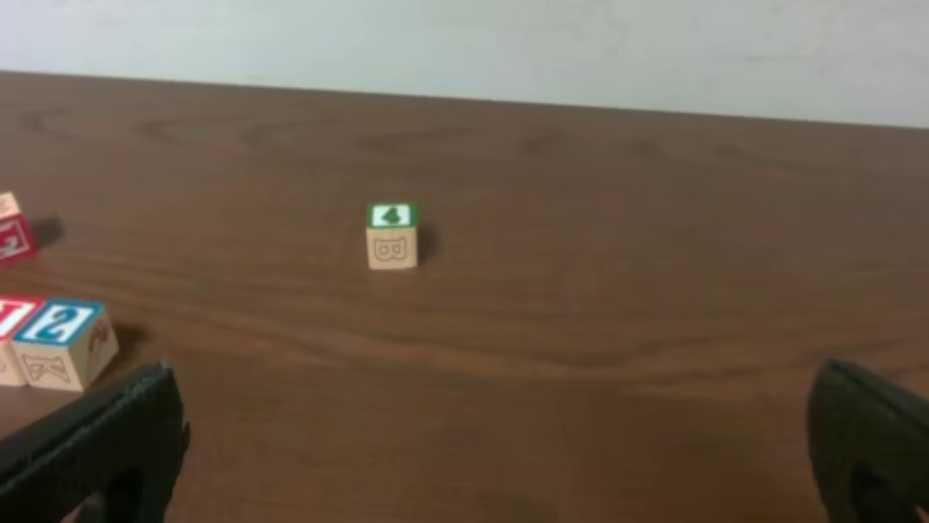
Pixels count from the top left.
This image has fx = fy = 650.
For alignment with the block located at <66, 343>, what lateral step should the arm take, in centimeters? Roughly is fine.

Just about 19 centimeters left.

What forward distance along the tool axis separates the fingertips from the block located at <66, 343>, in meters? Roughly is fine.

0.16 meters.

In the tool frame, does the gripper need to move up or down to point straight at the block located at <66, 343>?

It's down in the gripper's frame.

